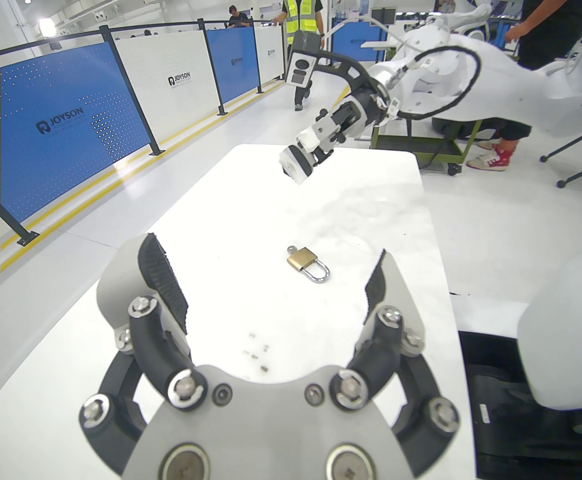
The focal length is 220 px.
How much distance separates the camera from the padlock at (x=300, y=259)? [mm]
About 380 mm
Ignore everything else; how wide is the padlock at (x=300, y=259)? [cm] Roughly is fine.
About 4 cm
